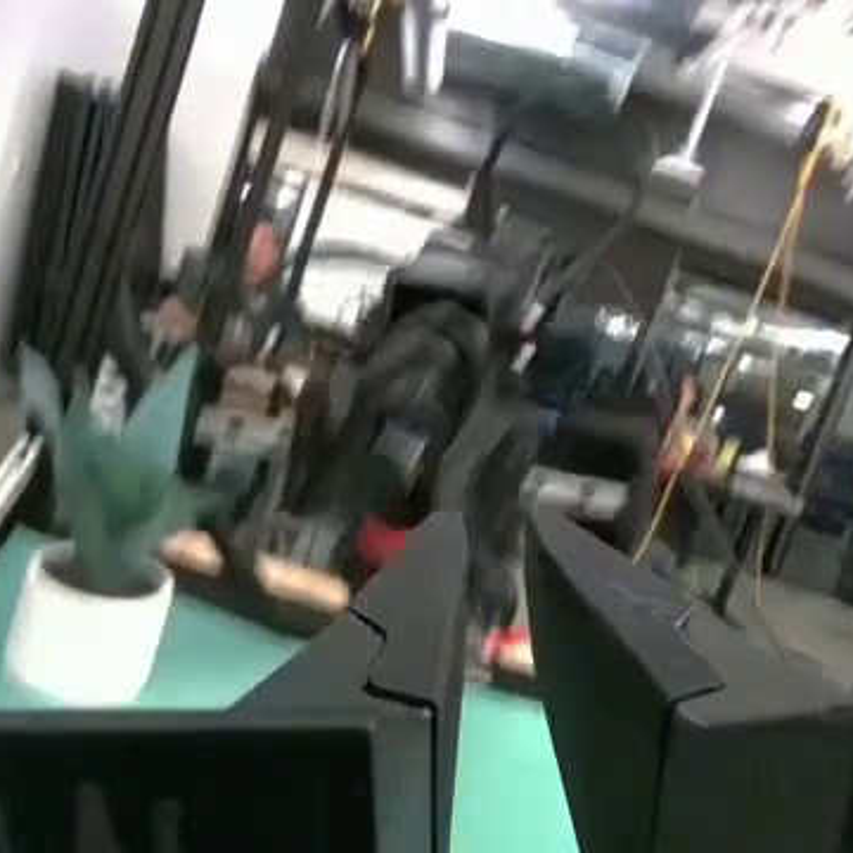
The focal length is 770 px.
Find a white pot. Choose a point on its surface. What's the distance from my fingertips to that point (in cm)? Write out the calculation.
Where the fingertips would meet: at (513, 552), depth ≈ 10.9 cm
White pot: at (81, 643), depth ≈ 49.8 cm
Forward = object depth − fingertip depth = 49.8 − 10.9 = 38.9 cm
Right of the fingertips ≈ -24.2 cm
Down from the fingertips ≈ 12.6 cm
Distance = √(forward² + right² + down²) = √(38.9² + (-24.2)² + 12.6²) = 47.5 cm
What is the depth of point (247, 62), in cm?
380.9
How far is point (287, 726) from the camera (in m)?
0.036
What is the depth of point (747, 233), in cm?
441.9
